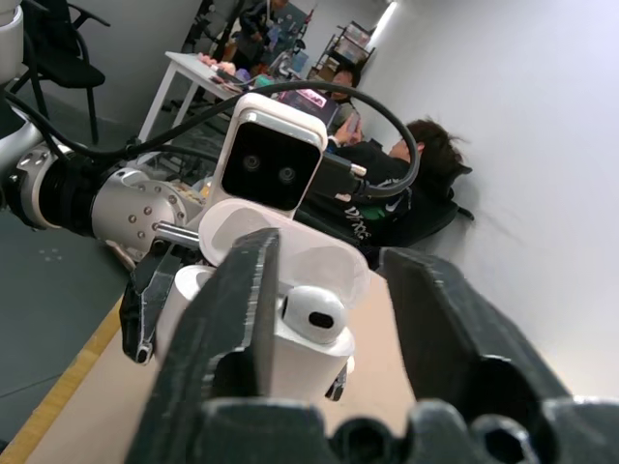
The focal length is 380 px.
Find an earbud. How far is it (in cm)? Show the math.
Position in the image: (312, 309)
Opposite edges: (288, 294), (341, 330)
Size in the image = √((341 - 288)² + (330 - 294)²) = 64 px
True size ≈ 1.7 cm
Depth = focal length × true size / size in the image = 380 × 1.7 / 64 = 10.1 cm
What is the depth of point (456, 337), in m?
0.070
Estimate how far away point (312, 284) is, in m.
0.114
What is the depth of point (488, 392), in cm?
7.0
